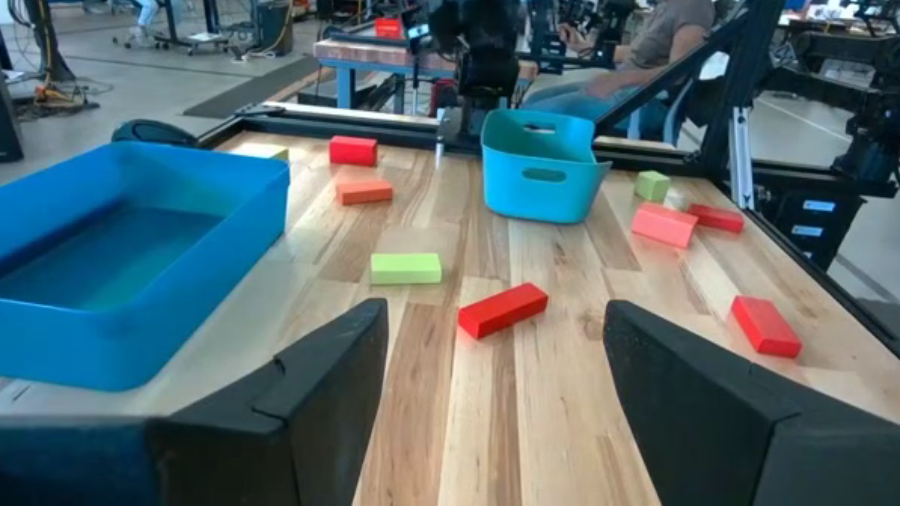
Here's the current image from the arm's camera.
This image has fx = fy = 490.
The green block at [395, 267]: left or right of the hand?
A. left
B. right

A

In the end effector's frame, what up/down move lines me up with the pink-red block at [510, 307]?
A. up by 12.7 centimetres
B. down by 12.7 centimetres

B

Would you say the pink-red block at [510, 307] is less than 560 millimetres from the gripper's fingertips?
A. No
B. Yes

B

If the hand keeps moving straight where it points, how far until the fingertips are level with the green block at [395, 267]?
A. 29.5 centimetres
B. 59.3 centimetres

A

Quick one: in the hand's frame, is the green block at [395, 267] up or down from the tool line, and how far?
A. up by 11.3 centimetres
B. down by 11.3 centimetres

B

